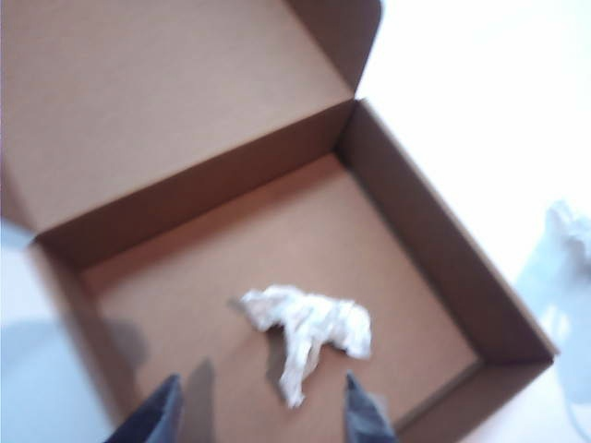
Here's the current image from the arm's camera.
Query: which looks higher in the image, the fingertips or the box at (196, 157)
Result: The box at (196, 157)
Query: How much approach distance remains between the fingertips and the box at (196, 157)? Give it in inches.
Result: 5.9 inches
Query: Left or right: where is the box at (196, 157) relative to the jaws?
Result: Left
